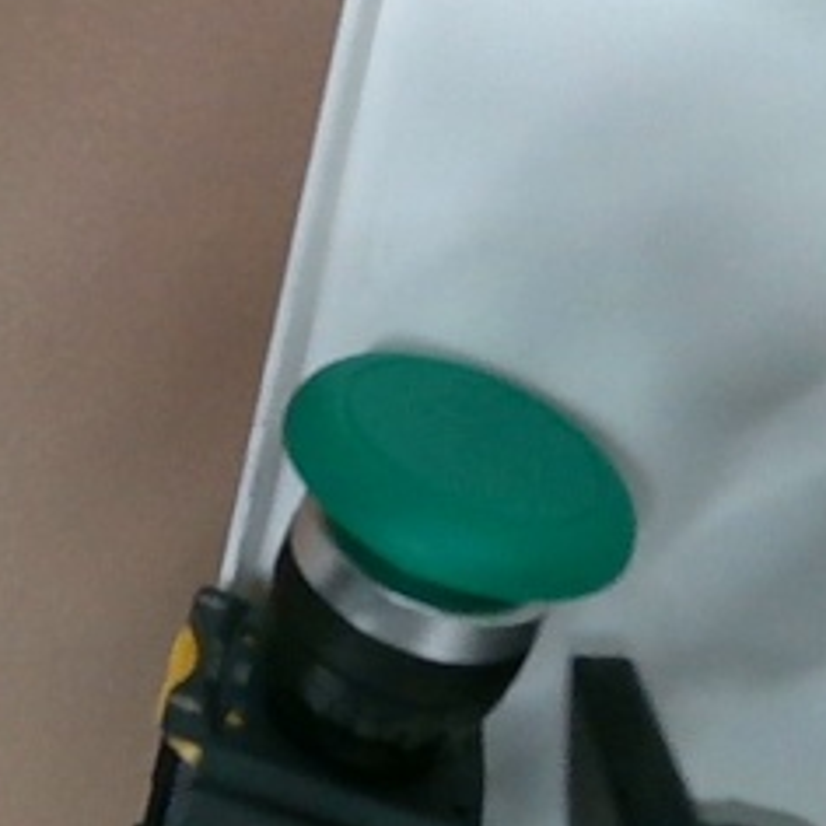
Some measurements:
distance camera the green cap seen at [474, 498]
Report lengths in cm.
13.9 centimetres.
